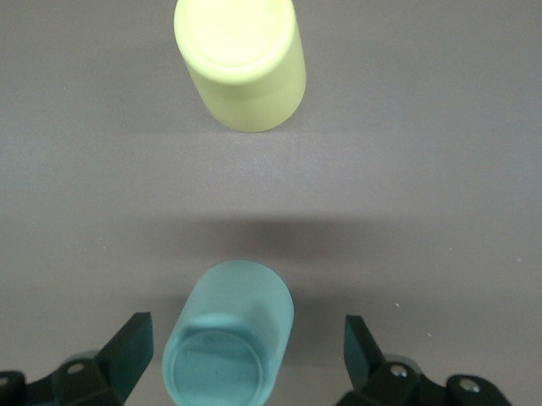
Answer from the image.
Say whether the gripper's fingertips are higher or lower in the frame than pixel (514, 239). lower
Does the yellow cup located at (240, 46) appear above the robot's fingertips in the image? yes
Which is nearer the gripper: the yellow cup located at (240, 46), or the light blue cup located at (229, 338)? light blue cup
